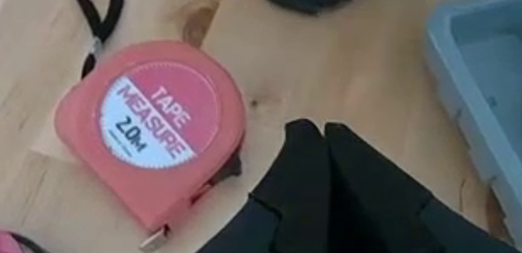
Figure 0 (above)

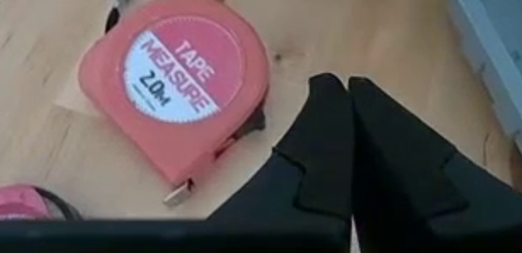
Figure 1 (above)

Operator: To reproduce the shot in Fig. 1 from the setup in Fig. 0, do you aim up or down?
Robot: Down.
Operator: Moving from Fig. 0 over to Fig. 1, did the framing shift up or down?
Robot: Down.
